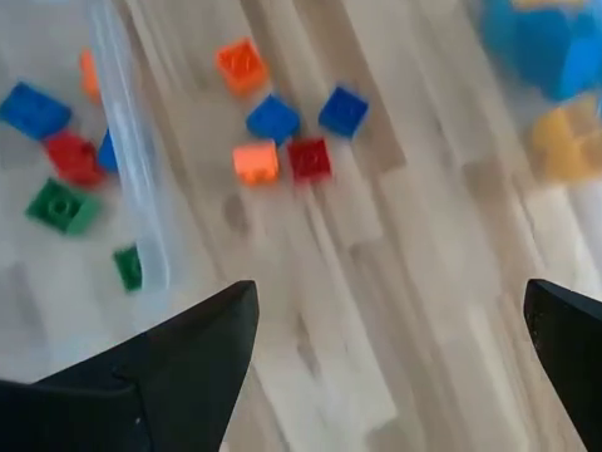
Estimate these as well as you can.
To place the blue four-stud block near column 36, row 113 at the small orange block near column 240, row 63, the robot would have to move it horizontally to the right in the image.
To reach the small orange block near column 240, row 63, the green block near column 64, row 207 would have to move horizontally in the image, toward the right.
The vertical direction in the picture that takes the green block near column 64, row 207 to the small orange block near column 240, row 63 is up.
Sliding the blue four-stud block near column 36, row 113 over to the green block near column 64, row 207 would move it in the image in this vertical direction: down.
